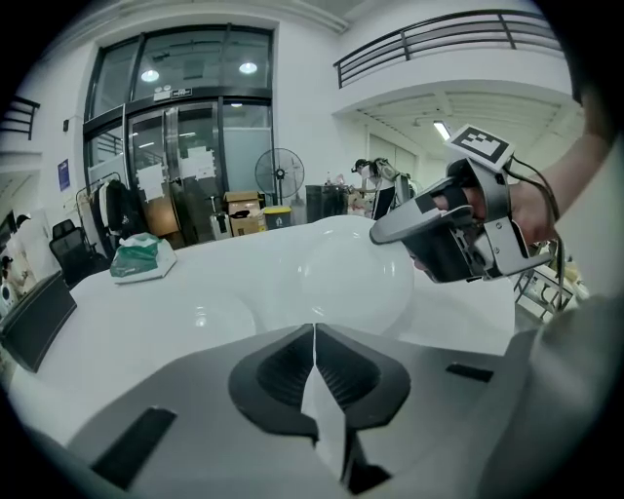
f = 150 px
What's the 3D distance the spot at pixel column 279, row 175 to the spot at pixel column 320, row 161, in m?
1.02 meters
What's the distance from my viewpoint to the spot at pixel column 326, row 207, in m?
2.34 meters
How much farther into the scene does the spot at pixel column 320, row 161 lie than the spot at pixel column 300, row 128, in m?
0.44 meters
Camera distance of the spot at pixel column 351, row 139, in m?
2.80 meters
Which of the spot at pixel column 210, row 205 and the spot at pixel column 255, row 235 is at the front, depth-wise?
the spot at pixel column 255, row 235
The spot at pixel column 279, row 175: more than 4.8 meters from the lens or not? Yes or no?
no
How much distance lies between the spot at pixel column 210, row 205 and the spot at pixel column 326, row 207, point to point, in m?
2.03 meters
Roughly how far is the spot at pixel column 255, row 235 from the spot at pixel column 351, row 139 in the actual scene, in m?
3.60 meters
